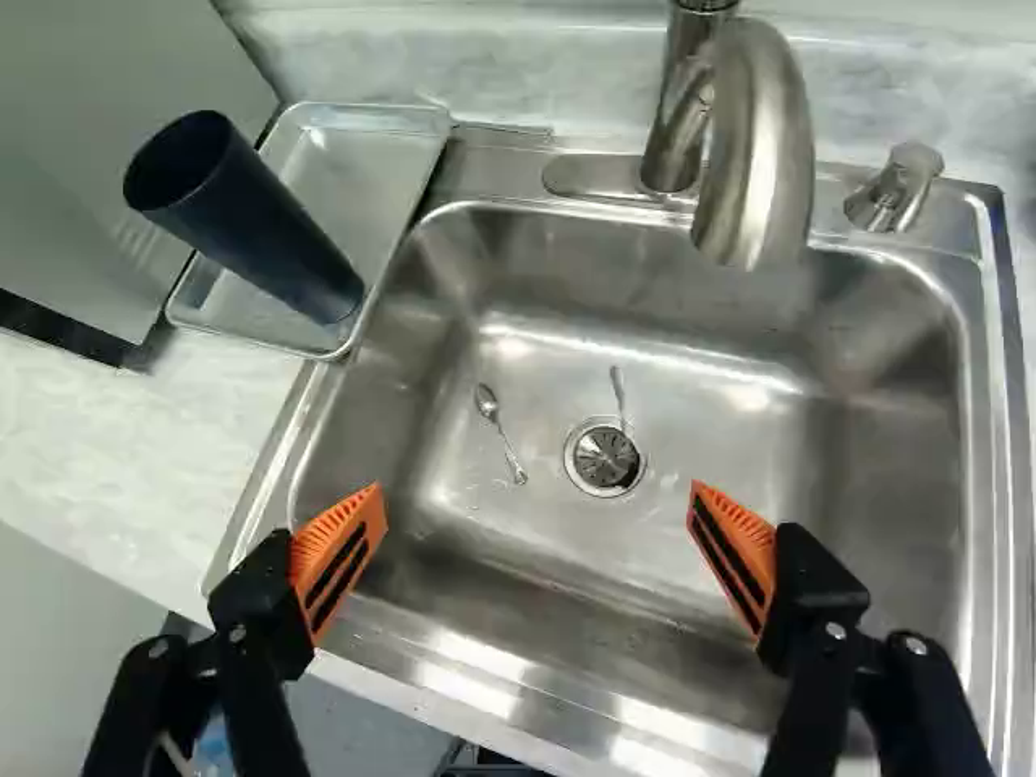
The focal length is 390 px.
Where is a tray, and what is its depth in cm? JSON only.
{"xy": [358, 162], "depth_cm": 47.6}
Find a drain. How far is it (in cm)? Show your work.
Pixel: (606, 462)
Edge pixels: (583, 422), (620, 494)
Apparent size = √((620 - 583)² + (494 - 422)²) = 81 px
True size ≈ 11.1 cm
Distance from the camera = focal length · true size / apparent size = 390 · 11.1 / 81 = 53.4 cm
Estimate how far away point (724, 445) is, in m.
0.520
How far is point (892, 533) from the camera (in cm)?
32.8
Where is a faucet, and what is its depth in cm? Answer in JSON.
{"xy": [732, 76], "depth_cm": 17.0}
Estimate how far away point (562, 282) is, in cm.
50.9
